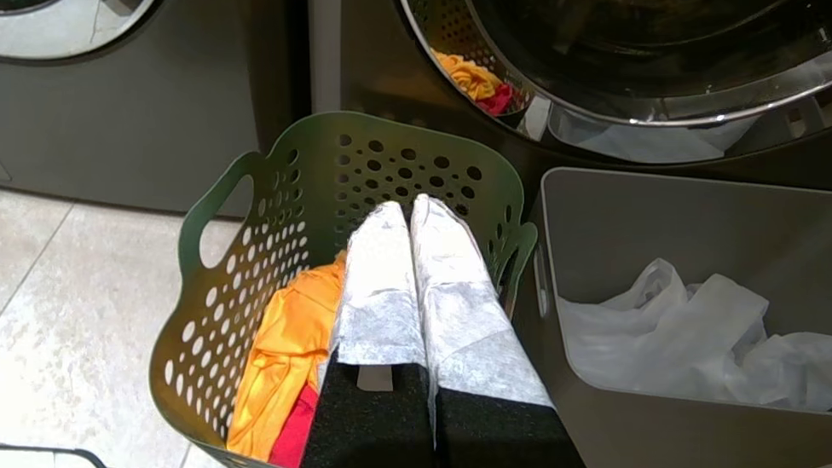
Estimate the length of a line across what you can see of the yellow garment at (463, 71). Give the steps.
True size ≈ 7.7 cm
Edge pixels: (438, 51), (493, 95)
Size in the image = √((493 - 438)² + (95 - 51)²) = 70 px
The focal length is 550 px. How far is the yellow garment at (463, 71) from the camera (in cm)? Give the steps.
Distance from the camera = focal length · true size / size in the image = 550 · 7.7 / 70 = 60.5 cm
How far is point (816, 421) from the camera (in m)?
0.467
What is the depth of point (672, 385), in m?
0.574
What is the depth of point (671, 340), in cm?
62.6
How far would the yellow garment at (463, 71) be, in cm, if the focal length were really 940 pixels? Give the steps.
Distance from the camera = focal length · true size / size in the image = 940 · 7.7 / 70 = 103.4 cm
